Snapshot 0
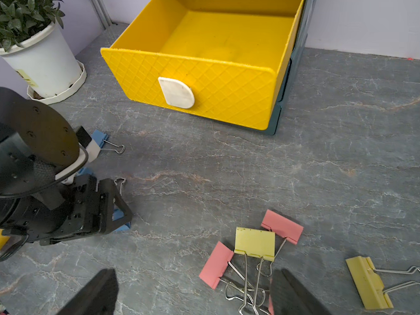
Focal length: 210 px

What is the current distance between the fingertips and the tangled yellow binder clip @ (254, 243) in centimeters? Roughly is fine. 21 cm
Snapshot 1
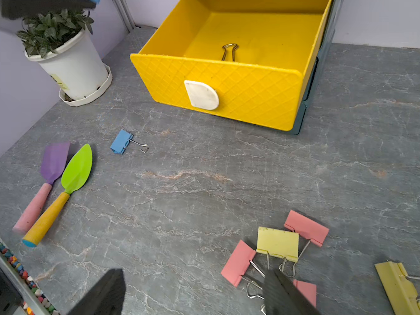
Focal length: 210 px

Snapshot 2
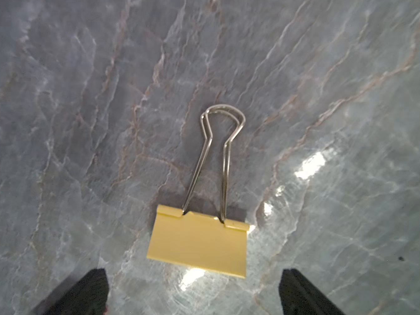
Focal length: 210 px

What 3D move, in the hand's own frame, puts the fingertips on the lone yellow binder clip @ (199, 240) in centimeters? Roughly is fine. right by 0 cm, then up by 1 cm, then forward by 2 cm
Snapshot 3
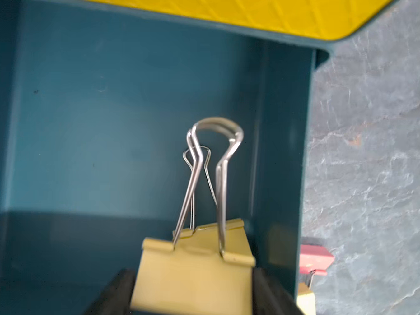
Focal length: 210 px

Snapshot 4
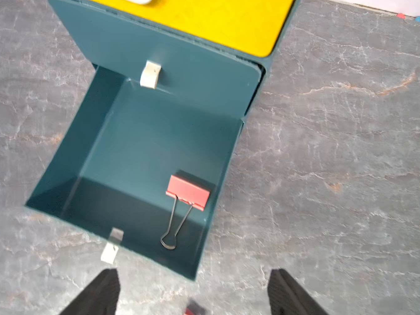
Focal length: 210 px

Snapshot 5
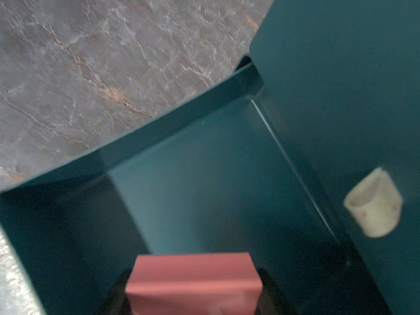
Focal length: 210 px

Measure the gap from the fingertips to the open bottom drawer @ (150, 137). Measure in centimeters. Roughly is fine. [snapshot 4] 22 cm
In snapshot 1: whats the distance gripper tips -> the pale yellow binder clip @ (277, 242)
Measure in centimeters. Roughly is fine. 22 cm
